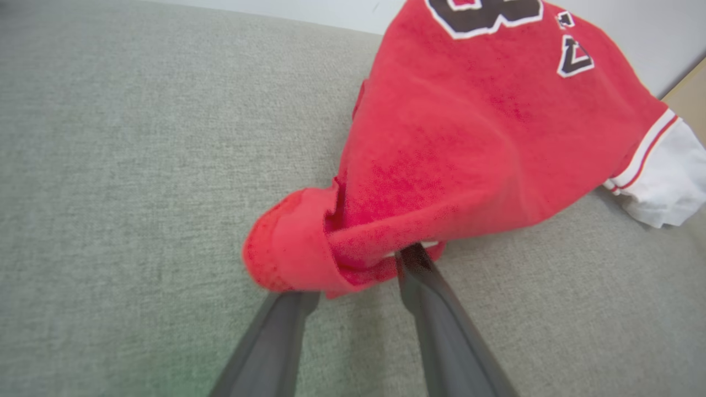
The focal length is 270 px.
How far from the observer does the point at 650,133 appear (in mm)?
192

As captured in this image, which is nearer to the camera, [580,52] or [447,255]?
[447,255]

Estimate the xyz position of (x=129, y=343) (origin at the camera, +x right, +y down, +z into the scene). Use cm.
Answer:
(-7.2, 4.3, 8.3)

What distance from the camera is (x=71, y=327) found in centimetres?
8.1

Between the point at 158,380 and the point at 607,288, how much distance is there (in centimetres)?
22.8

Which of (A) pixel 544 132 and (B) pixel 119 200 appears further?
(A) pixel 544 132

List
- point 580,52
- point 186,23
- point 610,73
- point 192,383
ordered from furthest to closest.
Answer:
1. point 186,23
2. point 610,73
3. point 580,52
4. point 192,383

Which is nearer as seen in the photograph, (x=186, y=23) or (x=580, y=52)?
(x=580, y=52)

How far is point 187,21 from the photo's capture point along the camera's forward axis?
226 mm

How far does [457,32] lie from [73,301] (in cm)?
18.9

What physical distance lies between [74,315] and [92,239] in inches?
1.09

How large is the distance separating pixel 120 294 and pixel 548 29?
0.238 meters

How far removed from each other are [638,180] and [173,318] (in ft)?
0.961

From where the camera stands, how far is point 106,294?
0.088 m

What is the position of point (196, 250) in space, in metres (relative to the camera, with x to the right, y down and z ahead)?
(-0.061, 0.015, 0.104)

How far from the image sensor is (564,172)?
0.493 feet

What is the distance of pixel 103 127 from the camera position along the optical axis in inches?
4.97

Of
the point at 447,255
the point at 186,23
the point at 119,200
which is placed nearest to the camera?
the point at 119,200

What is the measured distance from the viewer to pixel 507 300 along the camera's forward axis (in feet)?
0.433

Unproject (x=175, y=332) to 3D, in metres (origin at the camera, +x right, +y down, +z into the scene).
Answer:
(-0.059, 0.041, 0.088)

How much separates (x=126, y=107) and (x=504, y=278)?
217 mm

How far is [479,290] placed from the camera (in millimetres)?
130

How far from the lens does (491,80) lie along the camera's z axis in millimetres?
136
